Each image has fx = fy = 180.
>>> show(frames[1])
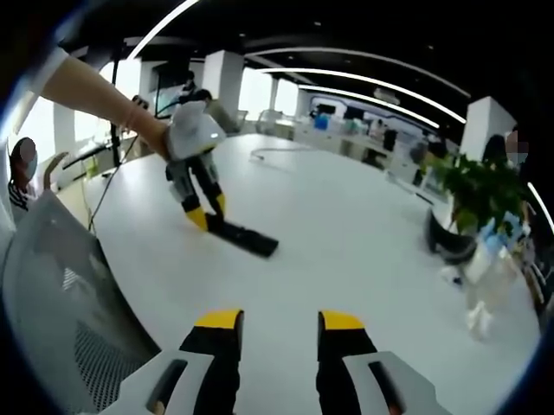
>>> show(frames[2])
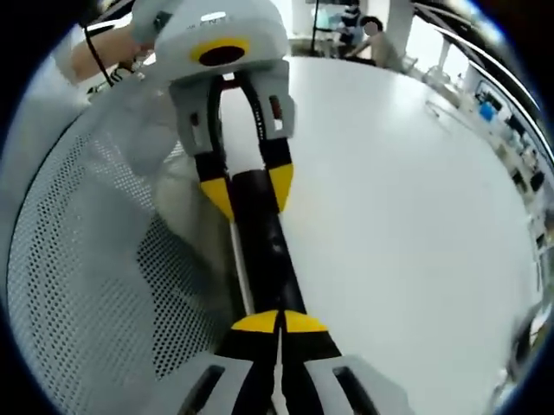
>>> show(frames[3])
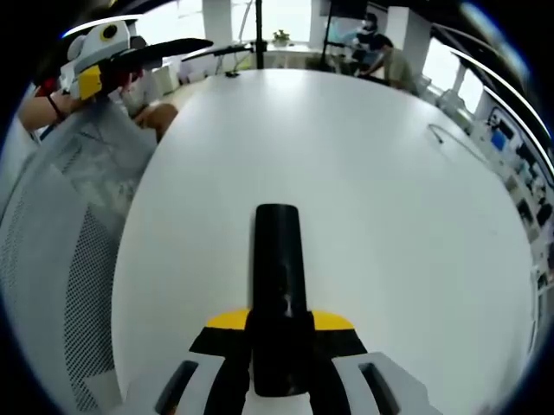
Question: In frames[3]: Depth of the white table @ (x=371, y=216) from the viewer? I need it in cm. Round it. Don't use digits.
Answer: seventeen centimetres

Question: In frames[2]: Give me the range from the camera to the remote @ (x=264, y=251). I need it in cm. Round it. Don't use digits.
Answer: fourteen centimetres

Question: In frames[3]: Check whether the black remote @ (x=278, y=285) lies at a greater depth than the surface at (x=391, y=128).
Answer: no

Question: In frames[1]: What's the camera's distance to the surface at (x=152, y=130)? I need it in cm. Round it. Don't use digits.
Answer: twenty-one centimetres

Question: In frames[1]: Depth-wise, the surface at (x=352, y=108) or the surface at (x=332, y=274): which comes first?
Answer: the surface at (x=332, y=274)

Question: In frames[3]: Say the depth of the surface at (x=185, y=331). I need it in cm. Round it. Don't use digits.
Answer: eleven centimetres

